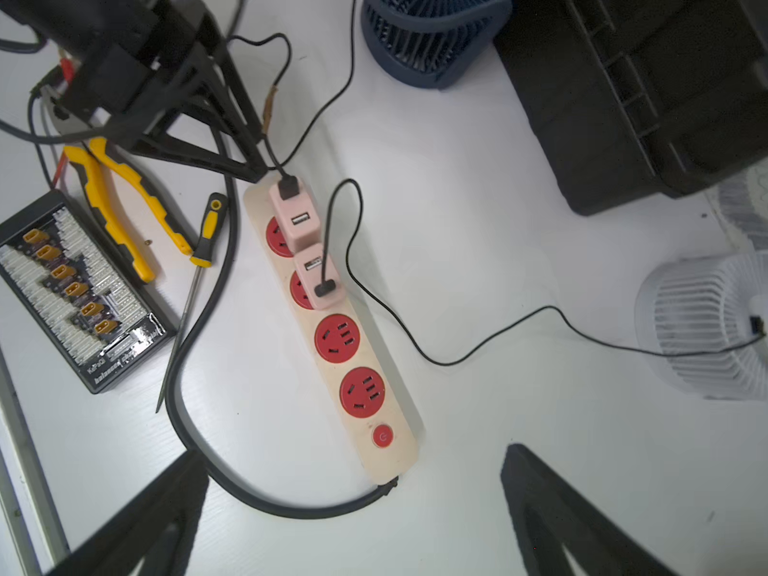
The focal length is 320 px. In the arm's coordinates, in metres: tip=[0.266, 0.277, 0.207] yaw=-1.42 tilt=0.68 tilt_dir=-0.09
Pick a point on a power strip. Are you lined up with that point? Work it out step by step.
Power strip: at (345, 358)
Going straight down, the gripper lands at: (312, 389)
Error right in the image ~ 0.024 m
Error up in the image ~ 0.026 m
Image right, in the arm's axes = (cos(yaw), sin(yaw)) = (cos(-1.42), sin(-1.42)) = (0.150, -0.989)
Image up, in the arm's axes = (-sin(yaw), cos(yaw)) = (0.989, 0.150)
Move = error right * image right + error up * image up = 0.024 * (0.150, -0.989) + 0.026 * (0.989, 0.150) = (0.029, -0.020) m
Goal = tip + move = (0.266, 0.277) + (0.029, -0.020) = (0.295, 0.257) m
Length of the move = sqrt(0.029**2 + (-0.020)**2) = 0.035 m
Lined up (within 0.02 m)? 0.035 >= 0.02, so no
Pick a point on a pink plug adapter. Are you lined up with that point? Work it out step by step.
Pink plug adapter: at (306, 260)
Going straight down, the gripper lands at: (312, 389)
Error right in the image ~ -0.011 m
Error up in the image ~ 0.094 m
Image right, in the arm's axes = (cos(yaw), sin(yaw)) = (cos(-1.42), sin(-1.42)) = (0.150, -0.989)
Image up, in the arm's axes = (-sin(yaw), cos(yaw)) = (0.989, 0.150)
Move = error right * image right + error up * image up = -0.011 * (0.150, -0.989) + 0.094 * (0.989, 0.150) = (0.091, 0.025) m
Goal = tip + move = (0.266, 0.277) + (0.091, 0.025) = (0.357, 0.302) m
Length of the move = sqrt(0.091**2 + 0.025**2) = 0.094 m
Lined up (within 0.02 m)? 0.094 >= 0.02, so no
